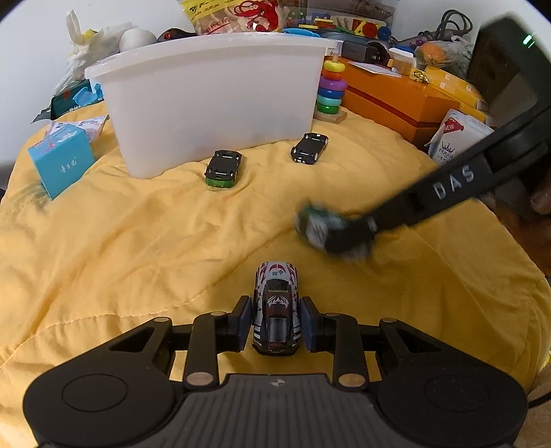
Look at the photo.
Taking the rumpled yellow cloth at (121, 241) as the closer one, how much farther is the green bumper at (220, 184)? about 47 millimeters
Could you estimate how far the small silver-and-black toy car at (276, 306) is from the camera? about 143 millimeters
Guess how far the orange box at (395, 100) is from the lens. about 332 millimeters
